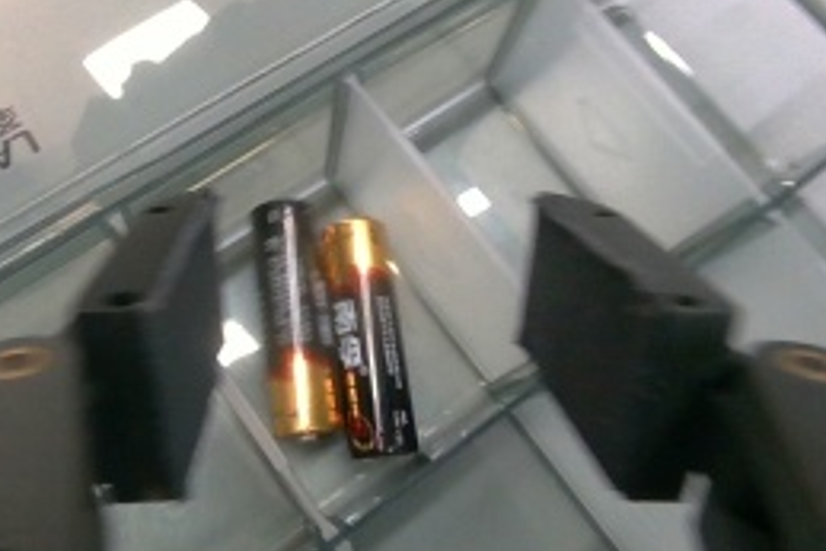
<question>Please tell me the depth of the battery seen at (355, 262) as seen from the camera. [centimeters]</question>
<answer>14.0</answer>
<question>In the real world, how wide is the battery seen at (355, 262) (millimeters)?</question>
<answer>13</answer>
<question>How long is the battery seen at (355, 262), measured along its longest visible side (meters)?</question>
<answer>0.047</answer>
